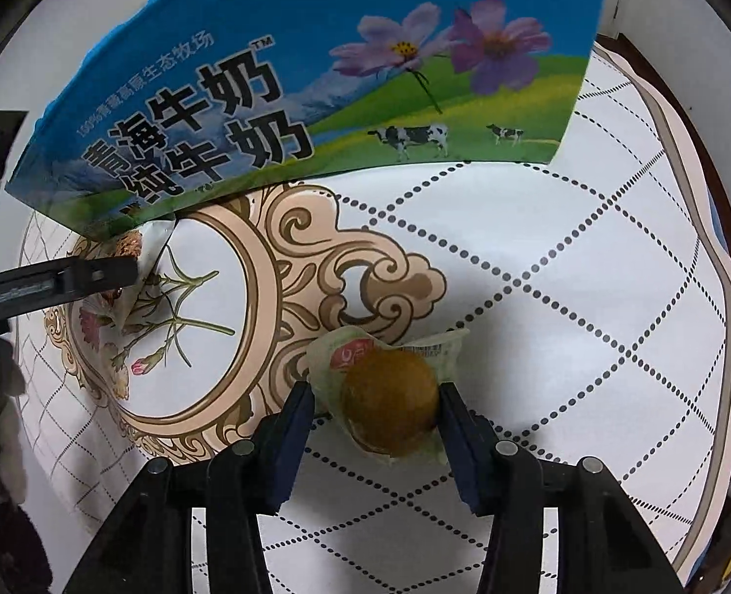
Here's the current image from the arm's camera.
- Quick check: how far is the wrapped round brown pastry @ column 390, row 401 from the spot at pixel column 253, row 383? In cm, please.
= 9.1
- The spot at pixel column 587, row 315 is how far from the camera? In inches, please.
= 4.4
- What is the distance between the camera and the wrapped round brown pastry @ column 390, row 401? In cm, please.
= 9.3
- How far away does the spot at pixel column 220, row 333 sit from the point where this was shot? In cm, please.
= 16.1
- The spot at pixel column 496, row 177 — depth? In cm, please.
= 13.2
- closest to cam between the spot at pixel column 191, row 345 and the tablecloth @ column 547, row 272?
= tablecloth @ column 547, row 272
